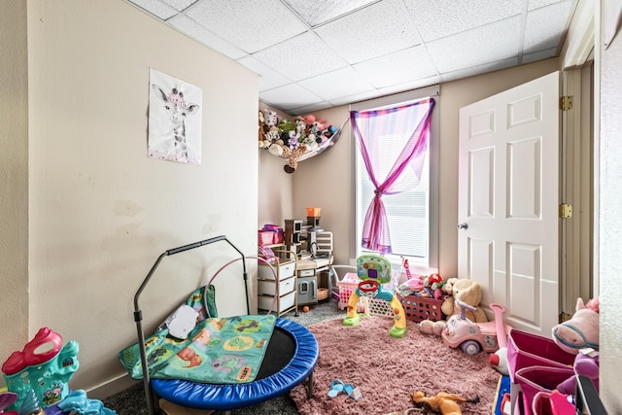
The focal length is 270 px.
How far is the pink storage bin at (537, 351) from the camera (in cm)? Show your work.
Edges: (507, 355), (574, 355)
True size ≈ 34.2 cm
Size in pixels = 574 − 507 = 67 px
Distance from the camera = focal length × true size ÷ size in pixels = 270 × 34.2 ÷ 67 = 137.8 cm
